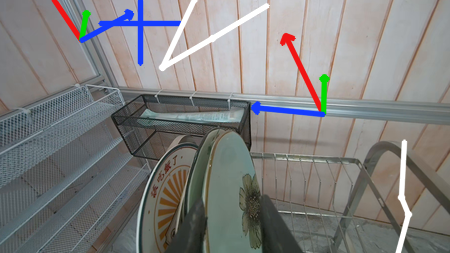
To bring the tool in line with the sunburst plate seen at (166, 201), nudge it left.
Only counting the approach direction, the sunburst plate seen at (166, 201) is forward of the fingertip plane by 0.08 m.
